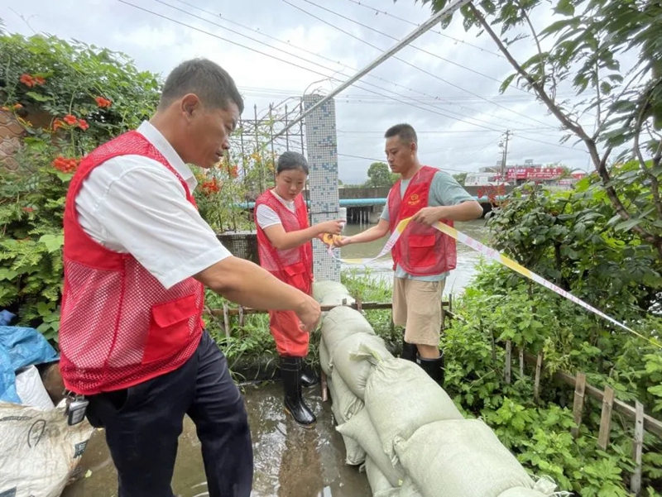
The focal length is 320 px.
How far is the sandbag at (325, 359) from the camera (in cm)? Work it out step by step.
Edges: (319, 341), (330, 376)
True size: about 28.1 cm
Apparent size = sqrt((330 - 319)^2 + (376 - 341)^2) = 37 px
Distance = focal length * true size / apparent size = 320 * 28.1 / 37 = 243.0 cm
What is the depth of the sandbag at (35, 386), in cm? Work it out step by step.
Edges: (25, 367), (45, 410)
True size: about 28.2 cm
Apparent size = sqrt((45 - 25)^2 + (410 - 367)^2) = 47 px
Distance = focal length * true size / apparent size = 320 * 28.2 / 47 = 192.0 cm
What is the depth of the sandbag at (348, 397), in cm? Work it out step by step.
Edges: (334, 368), (345, 421)
True size: about 33.8 cm
Apparent size = sqrt((345 - 334)^2 + (421 - 368)^2) = 54 px
Distance = focal length * true size / apparent size = 320 * 33.8 / 54 = 200.3 cm
